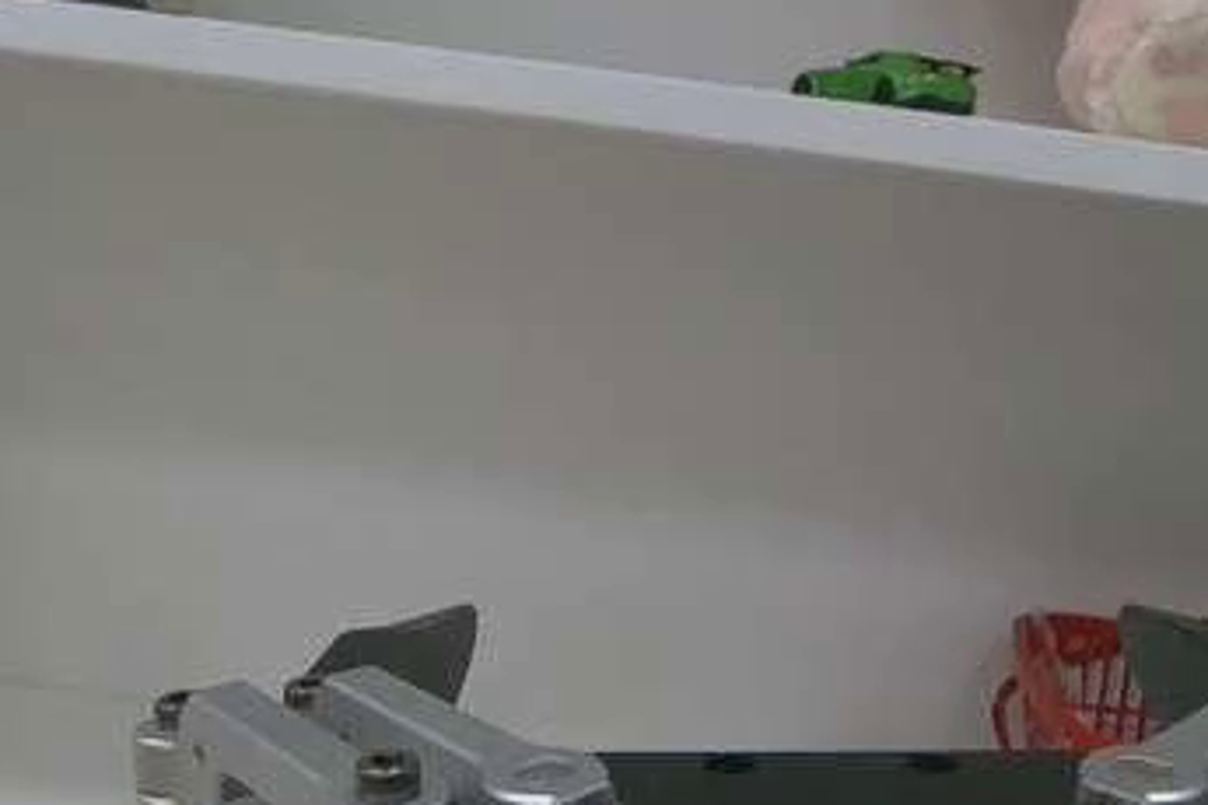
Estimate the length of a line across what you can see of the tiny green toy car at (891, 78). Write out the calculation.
True size ≈ 6.0 cm
Opposite edges: (823, 70), (976, 88)
Size in pixels = √((976 - 823)² + (88 - 70)²) = 154 px
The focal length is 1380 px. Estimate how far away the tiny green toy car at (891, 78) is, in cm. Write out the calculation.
Depth = focal length · true size / size in pixels = 1380 · 6.0 / 154 = 53.8 cm
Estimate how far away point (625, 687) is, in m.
0.730
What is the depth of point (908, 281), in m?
0.705
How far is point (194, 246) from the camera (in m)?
0.709
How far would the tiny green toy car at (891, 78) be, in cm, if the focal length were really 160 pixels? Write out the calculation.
Depth = focal length · true size / size in pixels = 160 · 6.0 / 154 = 6.2 cm
